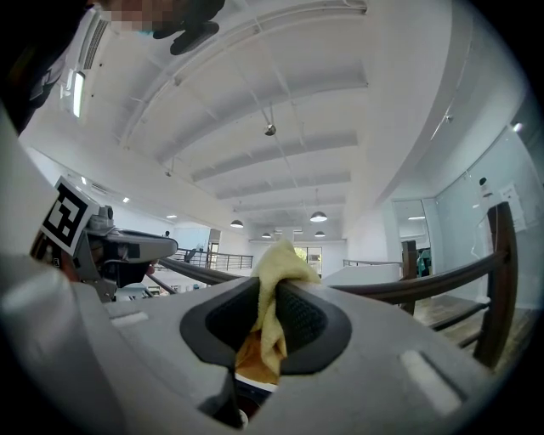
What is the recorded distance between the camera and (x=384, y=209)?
233.8 centimetres

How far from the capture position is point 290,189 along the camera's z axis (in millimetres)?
4565

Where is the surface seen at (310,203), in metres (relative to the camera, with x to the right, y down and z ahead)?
(1.717, -0.453, 5.175)

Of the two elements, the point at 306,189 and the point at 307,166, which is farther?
the point at 306,189

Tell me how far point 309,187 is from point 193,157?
3.894 meters

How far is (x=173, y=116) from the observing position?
200.7 centimetres

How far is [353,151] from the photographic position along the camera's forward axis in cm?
282.7

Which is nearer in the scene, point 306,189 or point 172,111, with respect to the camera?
point 172,111

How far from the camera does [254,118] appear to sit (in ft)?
7.354

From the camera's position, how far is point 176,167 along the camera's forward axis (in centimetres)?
365.4

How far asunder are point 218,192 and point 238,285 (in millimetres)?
5573

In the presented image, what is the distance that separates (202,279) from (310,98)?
8.745 ft

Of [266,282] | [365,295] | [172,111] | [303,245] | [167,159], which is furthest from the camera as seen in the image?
[303,245]

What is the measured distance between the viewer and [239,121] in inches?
90.33

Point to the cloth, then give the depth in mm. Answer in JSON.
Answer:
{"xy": [276, 279], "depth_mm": 96}

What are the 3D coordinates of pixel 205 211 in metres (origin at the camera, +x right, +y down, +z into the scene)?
(-2.725, -0.102, 5.149)

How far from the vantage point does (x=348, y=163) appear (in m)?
3.274

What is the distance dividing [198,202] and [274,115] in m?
4.319
